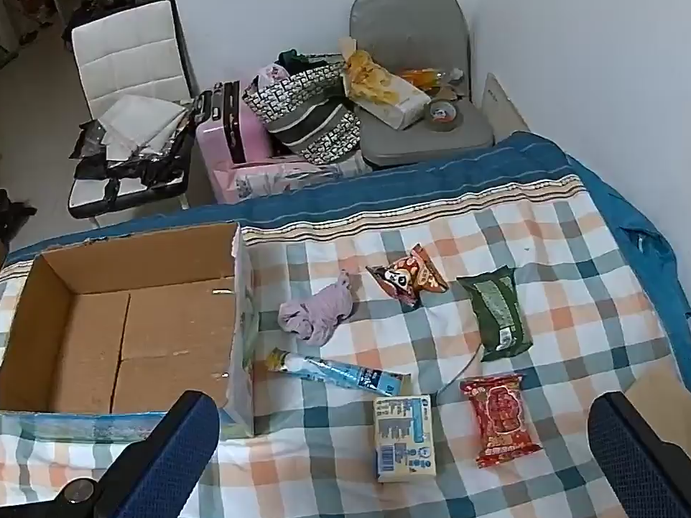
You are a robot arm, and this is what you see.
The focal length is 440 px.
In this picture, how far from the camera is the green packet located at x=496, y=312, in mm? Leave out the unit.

539

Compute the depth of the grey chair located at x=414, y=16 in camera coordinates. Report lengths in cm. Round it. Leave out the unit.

125

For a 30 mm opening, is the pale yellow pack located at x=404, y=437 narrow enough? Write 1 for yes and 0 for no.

0

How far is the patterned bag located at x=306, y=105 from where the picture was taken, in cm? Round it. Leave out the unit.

119

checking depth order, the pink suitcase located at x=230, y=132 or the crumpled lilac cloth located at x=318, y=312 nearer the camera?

crumpled lilac cloth

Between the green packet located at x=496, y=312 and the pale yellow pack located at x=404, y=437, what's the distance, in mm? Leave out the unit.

194

